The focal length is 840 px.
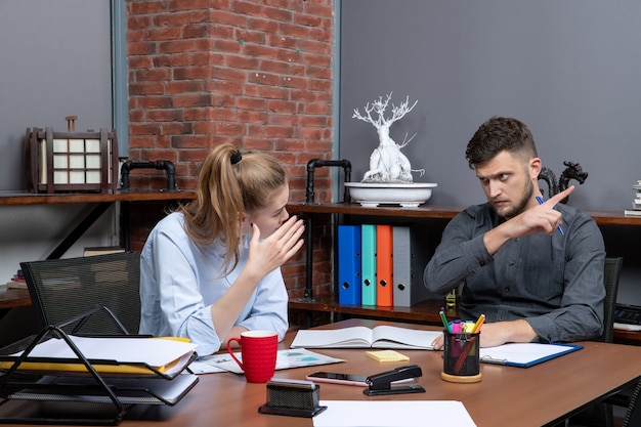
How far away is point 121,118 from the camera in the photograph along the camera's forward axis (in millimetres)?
3857

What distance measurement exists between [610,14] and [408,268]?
135 centimetres

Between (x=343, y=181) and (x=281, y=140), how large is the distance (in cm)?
47

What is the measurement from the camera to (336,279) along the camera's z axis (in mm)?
4137

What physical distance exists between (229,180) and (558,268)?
1.08m

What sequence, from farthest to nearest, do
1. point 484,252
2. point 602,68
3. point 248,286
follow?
point 602,68, point 484,252, point 248,286

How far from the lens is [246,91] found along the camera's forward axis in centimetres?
373

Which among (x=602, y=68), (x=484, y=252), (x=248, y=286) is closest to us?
(x=248, y=286)

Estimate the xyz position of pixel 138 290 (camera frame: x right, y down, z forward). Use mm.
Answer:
(-526, 222, 2434)

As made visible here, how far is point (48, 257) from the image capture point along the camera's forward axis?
354 centimetres

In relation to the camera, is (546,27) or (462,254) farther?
(546,27)

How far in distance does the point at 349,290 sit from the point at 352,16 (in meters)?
1.39

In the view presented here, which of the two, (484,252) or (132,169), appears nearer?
(484,252)

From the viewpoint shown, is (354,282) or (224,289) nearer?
(224,289)

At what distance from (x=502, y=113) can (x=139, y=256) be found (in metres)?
1.95

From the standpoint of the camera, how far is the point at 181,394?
157 cm

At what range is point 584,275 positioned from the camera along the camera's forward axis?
8.01ft

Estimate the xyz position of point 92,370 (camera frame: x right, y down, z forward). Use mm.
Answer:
(-404, 278, 1492)

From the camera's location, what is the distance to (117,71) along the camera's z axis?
383cm

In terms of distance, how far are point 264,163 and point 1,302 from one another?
1.23 m

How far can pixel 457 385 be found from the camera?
178 cm

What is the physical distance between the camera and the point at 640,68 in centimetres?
341

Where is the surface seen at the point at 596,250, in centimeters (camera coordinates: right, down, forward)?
(82, 11, 251)
